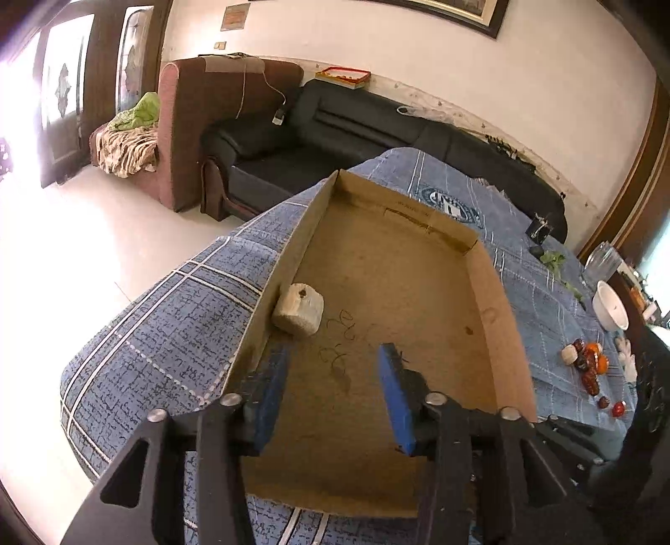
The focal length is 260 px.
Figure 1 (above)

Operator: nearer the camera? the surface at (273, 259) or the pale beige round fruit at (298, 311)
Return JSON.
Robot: {"answer": "pale beige round fruit at (298, 311)"}
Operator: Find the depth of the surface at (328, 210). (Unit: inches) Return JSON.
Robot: {"answer_in": 10.5}
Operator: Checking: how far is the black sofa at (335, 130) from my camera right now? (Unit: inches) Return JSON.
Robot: {"answer_in": 50.8}
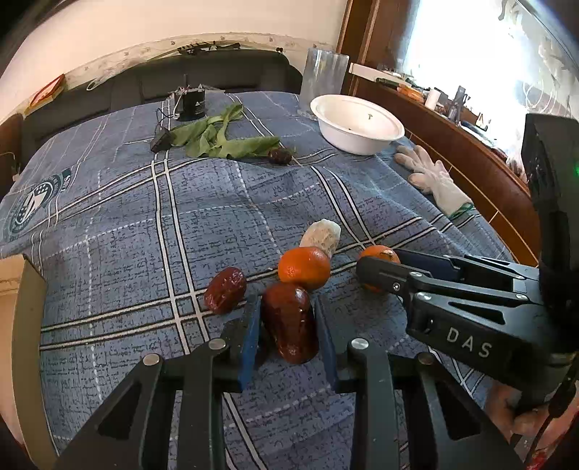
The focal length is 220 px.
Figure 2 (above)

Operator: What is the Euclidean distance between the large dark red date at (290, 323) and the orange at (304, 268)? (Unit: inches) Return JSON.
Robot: {"answer_in": 1.4}
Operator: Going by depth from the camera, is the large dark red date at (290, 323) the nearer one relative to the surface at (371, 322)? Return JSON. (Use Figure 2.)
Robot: {"answer": true}
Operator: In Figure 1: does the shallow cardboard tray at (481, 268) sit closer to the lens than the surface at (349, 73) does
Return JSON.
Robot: {"answer": true}
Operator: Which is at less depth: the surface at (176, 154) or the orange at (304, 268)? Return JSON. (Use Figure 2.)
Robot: {"answer": "orange at (304, 268)"}
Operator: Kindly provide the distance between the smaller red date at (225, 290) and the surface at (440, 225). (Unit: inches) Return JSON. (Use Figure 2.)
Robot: {"answer_in": 9.0}
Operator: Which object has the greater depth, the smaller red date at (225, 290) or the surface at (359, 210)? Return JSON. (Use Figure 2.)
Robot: {"answer": "surface at (359, 210)"}
